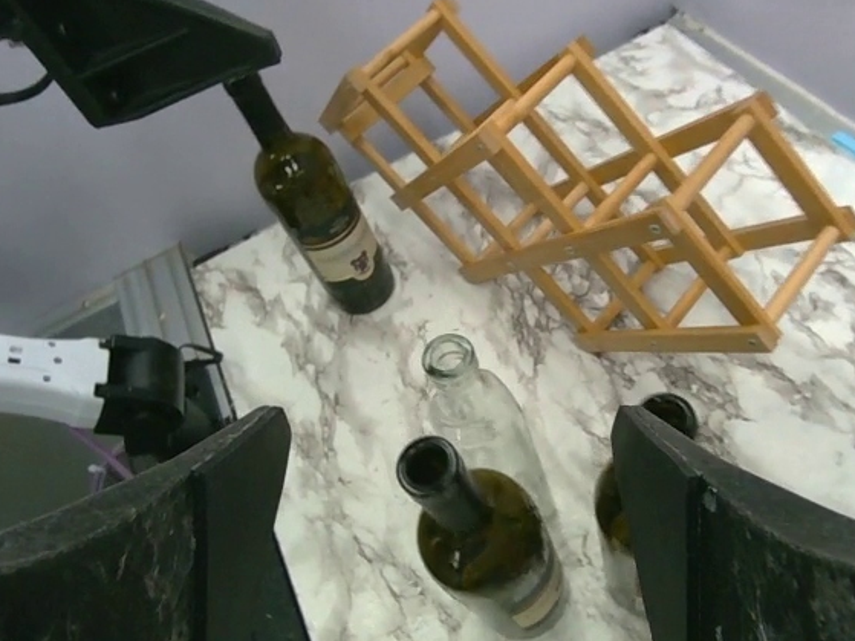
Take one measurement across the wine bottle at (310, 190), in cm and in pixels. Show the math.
Actual span ≈ 6.8 cm
Opposite edges: (275, 212), (340, 173)
Span in the image = sqrt((340 - 275)^2 + (212 - 173)^2) = 76 px
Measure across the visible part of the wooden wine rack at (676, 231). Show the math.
Actual span ≈ 39.3 cm
Opposite edges: (384, 49), (796, 293)
Span in the image = sqrt((796 - 384)^2 + (293 - 49)^2) = 479 px
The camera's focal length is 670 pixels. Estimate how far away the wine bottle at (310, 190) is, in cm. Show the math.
Distance = focal length * actual span / span in the image = 670 * 6.8 / 76 = 59.9 cm
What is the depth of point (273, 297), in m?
0.77
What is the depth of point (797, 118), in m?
0.76
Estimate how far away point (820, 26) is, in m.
0.71
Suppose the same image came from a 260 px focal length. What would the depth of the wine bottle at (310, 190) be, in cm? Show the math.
Distance = focal length * actual span / span in the image = 260 * 6.8 / 76 = 23.3 cm
